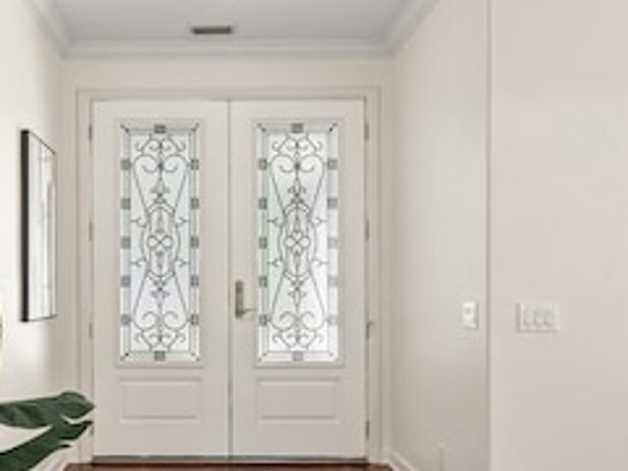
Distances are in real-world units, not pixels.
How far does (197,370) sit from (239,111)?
1.78 metres

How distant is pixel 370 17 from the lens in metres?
5.58

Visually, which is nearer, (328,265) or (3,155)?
(3,155)

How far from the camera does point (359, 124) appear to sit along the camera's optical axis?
6.09 metres

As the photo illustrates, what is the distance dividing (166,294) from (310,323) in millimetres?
996

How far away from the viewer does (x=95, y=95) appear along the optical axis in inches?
231

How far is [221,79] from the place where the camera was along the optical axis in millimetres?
5998

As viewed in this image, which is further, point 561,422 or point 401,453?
point 401,453

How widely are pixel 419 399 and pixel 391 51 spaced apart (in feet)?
7.62

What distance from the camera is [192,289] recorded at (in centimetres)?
591

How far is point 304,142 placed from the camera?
6.07 meters

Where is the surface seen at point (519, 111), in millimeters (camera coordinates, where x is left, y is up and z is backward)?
(-883, 538, -4076)

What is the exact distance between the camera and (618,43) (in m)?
4.13

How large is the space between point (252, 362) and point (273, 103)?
176 cm

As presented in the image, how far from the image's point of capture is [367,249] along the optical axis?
604 cm

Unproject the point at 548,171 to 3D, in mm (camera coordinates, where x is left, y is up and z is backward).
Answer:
(-1011, 273, -4076)

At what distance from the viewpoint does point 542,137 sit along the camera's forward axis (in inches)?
161

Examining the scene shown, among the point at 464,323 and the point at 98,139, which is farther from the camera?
the point at 98,139

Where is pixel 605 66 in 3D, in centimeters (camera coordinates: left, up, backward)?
(-125, 73, -411)

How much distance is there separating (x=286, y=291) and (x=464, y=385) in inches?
73.8

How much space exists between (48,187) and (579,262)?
9.93 ft
